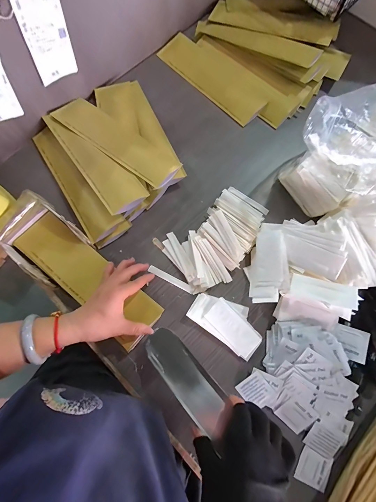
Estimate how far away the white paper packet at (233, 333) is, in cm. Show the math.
Endpoints: (211, 307), (255, 351)
Physical size ≈ 10.7 cm
Size in pixels = √((255 − 211)² + (351 − 307)²) = 62 px
Focal length ≈ 240 px
Distance = focal length × physical size / size in pixels = 240 × 10.7 / 62 = 41.4 cm
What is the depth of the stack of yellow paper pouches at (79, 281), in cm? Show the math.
Endpoints: (38, 220), (153, 325)
Physical size ≈ 27.1 cm
Size in pixels = √((153 − 38)² + (325 − 220)²) = 156 px
Distance = focal length × physical size / size in pixels = 240 × 27.1 / 156 = 41.7 cm
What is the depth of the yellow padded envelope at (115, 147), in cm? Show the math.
Endpoints: (64, 105), (171, 178)
Physical size ≈ 25.9 cm
Size in pixels = √((171 − 64)² + (178 − 105)²) = 130 px
Distance = focal length × physical size / size in pixels = 240 × 25.9 / 130 = 47.8 cm
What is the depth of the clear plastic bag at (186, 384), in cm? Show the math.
Endpoints: (148, 337), (221, 433)
Physical size ≈ 18.0 cm
Size in pixels = √((221 − 148)² + (433 − 337)²) = 121 px
Distance = focal length × physical size / size in pixels = 240 × 18.0 / 121 = 35.7 cm
